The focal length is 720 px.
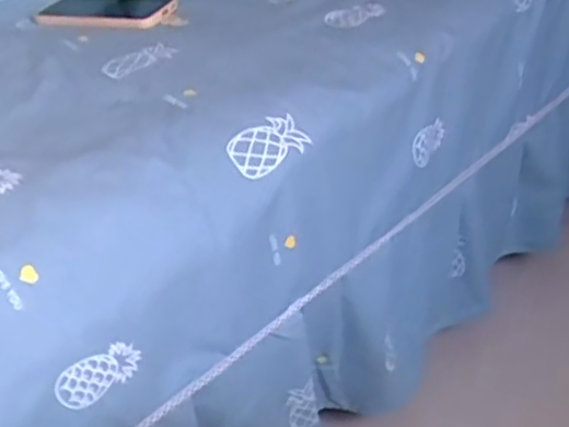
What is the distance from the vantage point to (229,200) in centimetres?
62.7

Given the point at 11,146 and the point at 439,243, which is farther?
the point at 439,243

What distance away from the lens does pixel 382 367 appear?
2.962ft

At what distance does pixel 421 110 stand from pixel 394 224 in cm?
13.2

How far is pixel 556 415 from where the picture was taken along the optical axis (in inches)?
40.15

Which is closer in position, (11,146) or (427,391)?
(11,146)

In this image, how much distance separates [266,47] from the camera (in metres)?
0.766

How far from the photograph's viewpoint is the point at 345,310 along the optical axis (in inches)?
32.22

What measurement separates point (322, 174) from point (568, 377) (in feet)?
1.964

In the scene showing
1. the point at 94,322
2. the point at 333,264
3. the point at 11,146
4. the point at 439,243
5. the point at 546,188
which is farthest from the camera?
the point at 546,188

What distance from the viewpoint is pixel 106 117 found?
2.233 ft

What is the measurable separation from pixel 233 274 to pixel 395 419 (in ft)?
1.369

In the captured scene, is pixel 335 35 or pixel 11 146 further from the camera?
pixel 335 35

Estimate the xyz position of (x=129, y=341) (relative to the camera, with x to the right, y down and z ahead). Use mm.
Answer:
(-125, 104, 596)

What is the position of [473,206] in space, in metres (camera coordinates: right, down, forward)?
(0.253, -0.009, 0.947)

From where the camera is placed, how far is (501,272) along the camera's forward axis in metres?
1.097

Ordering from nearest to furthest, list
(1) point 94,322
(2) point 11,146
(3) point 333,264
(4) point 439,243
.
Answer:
(1) point 94,322 < (2) point 11,146 < (3) point 333,264 < (4) point 439,243

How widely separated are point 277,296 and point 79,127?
244mm

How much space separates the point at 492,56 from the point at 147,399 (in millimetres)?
544

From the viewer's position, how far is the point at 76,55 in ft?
2.638

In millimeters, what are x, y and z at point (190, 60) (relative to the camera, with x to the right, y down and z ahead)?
(-98, -160, 759)

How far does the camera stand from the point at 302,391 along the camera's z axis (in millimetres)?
787

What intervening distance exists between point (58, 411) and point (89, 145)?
0.222m
